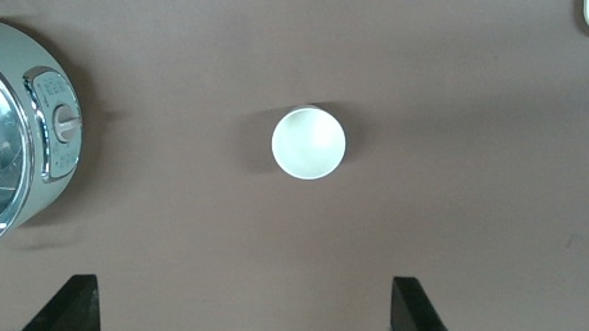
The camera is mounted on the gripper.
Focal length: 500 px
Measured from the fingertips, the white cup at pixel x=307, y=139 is 42.1 centimeters away.
